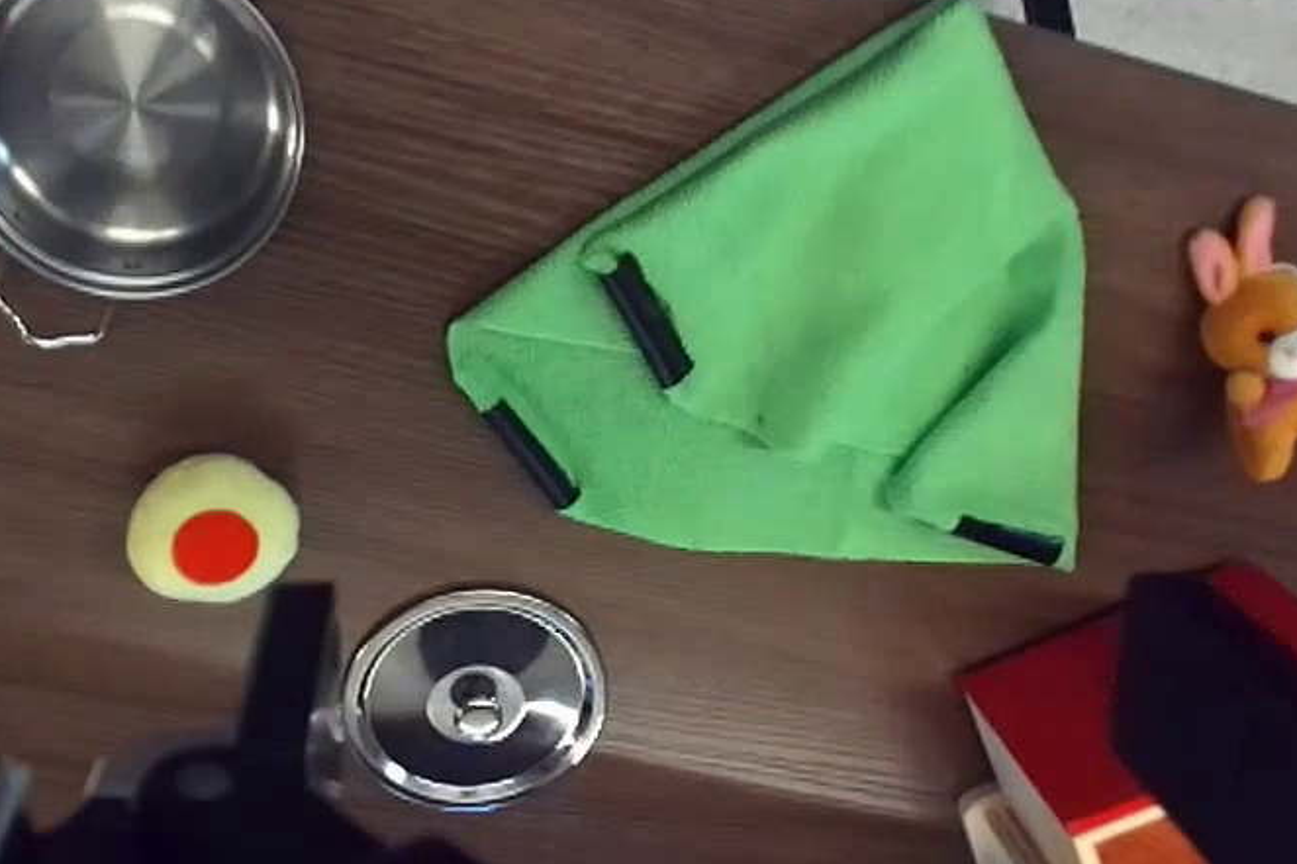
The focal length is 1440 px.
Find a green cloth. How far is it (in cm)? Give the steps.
Location: (853, 243)
Endpoints: (621, 532), (1080, 229)
Size in pixels = √((1080 - 621)² + (532 - 229)²) = 550 px
Physical size ≈ 18.0 cm
Distance = focal length × physical size / size in pixels = 1440 × 18.0 / 550 = 47.1 cm
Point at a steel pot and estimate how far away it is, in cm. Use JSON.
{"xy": [122, 87], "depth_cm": 41.3}
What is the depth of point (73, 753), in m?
0.527
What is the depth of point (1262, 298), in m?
0.476
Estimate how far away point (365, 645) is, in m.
0.516
